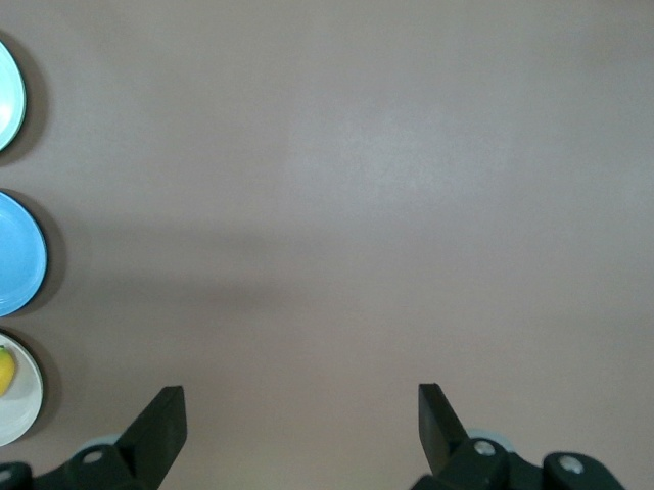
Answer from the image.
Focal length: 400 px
Quick one: how much further out is the spot at <544, 330> than the spot at <105, 28>, in mm? Use a full sentence.
The spot at <544, 330> is more remote from the camera than the spot at <105, 28> by 84 mm.
Checking: how far is the spot at <442, 374> from my camera right now, in mm? Use a full sentence.
The spot at <442, 374> has a depth from the camera of 643 mm.
Quick one: depth of the spot at <180, 102>, in mm? Use a full sentence.
The range from the camera to the spot at <180, 102> is 571 mm.
Tell me the distance from the viewpoint to the spot at <484, 234>. Measure in mm. Use a full sentence.
The image puts the spot at <484, 234> at a depth of 611 mm.
Estimate depth: the spot at <334, 282>. Measure in mm. Use a full sentence.
Along the camera's viewing axis, the spot at <334, 282> is 615 mm out.
i need the depth for the spot at <479, 248>
Measure in mm. Use a full sentence.
The spot at <479, 248> lies at roughly 614 mm from the camera.
